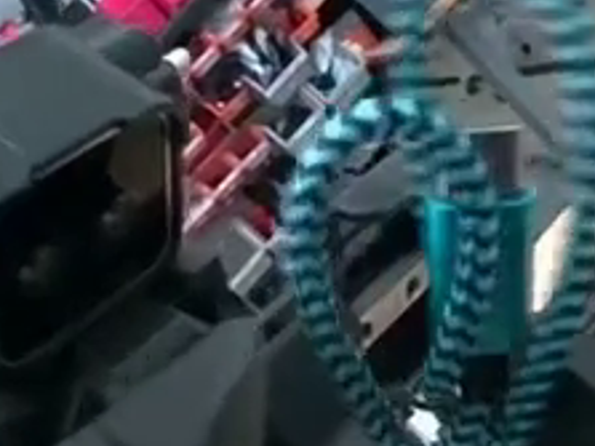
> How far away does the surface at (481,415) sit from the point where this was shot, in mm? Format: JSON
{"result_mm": 92}
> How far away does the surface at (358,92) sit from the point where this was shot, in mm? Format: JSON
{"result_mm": 2276}
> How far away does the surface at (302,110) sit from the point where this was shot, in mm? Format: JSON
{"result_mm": 2278}
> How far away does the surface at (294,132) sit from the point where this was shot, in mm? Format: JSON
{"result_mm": 2288}
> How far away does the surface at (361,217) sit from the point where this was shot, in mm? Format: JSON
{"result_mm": 196}
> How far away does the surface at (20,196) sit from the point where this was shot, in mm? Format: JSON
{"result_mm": 136}
